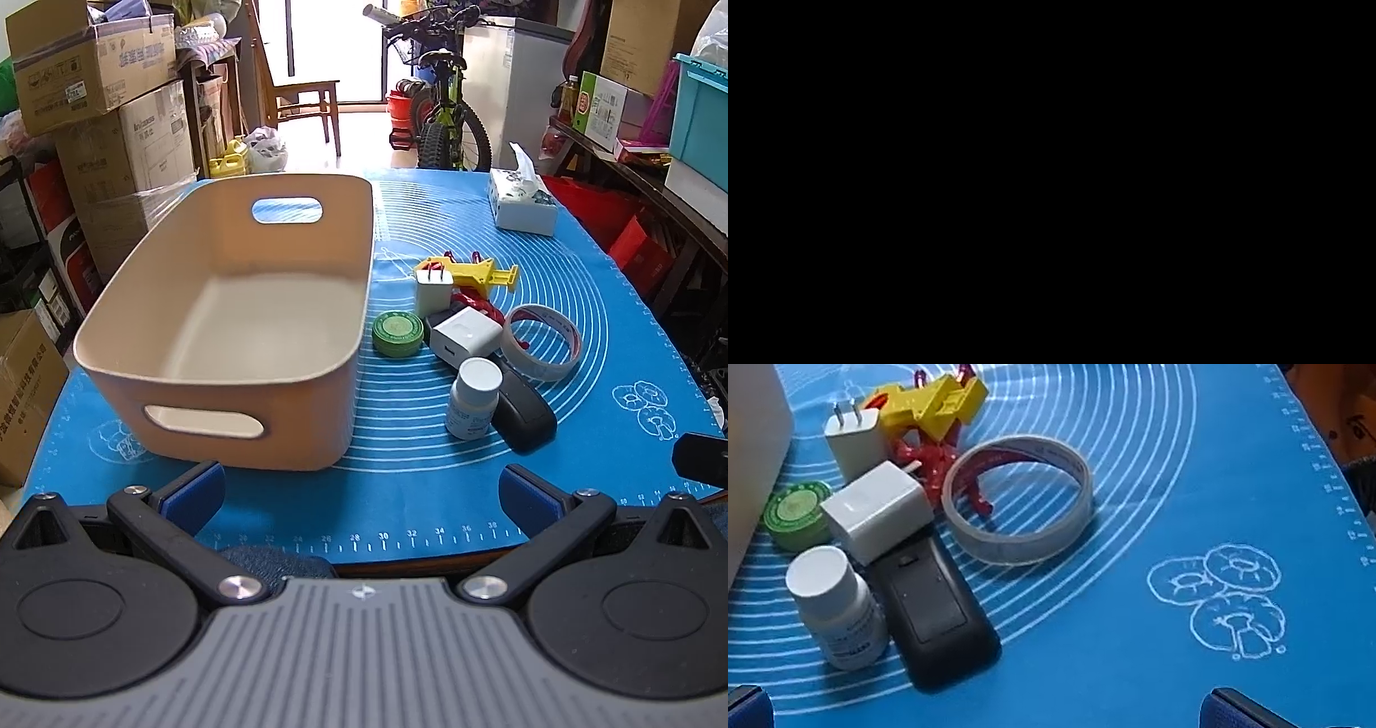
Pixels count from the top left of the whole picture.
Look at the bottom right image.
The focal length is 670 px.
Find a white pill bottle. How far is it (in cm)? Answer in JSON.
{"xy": [832, 597], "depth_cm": 30.4}
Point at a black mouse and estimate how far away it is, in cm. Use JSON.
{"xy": [938, 619], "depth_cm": 32.7}
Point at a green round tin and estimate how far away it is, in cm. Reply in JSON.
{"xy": [799, 517], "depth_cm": 40.8}
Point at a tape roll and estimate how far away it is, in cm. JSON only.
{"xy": [1020, 499], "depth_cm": 40.7}
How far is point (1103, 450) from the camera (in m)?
0.424
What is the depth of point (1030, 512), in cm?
39.7
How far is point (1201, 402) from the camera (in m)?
0.441
